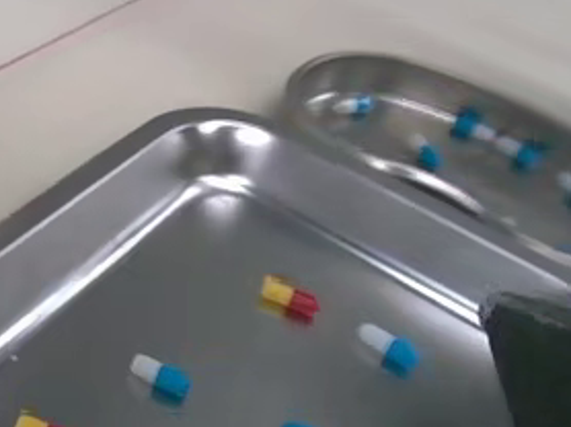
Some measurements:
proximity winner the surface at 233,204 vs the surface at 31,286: The surface at 31,286
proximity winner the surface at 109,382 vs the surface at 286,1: The surface at 109,382
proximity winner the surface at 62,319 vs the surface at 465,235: The surface at 62,319
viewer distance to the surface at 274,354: 27.9 cm
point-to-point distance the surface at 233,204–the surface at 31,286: 10.2 cm
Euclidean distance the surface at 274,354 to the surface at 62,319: 7.3 cm
